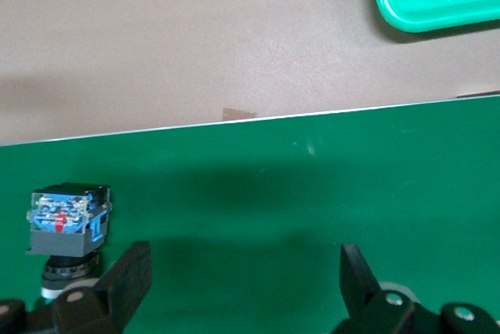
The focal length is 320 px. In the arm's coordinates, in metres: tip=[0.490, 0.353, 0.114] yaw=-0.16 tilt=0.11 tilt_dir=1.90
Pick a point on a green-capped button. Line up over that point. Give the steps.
Green-capped button: at (69, 221)
Going straight down, the gripper lands at: (256, 223)
Error right in the picture ≈ -0.109 m
Error up in the picture ≈ 0.009 m
Picture right, in the arm's axes = (cos(yaw), sin(yaw)) = (cos(-0.16), sin(-0.16)) = (0.987, -0.159)
Picture up, in the arm's axes = (-sin(yaw), cos(yaw)) = (0.159, 0.987)
Move = error right × picture right + error up × picture up = -0.109 × (0.987, -0.159) + 0.009 × (0.159, 0.987) = (-0.106, 0.026) m
Target = tip + move = (0.490, 0.353) + (-0.106, 0.026) = (0.384, 0.379) m
Length of the move = √((-0.106)² + 0.026²) = 0.109 m
Lined up before the move (within 0.02 m)? 0.109 ≥ 0.02, so no
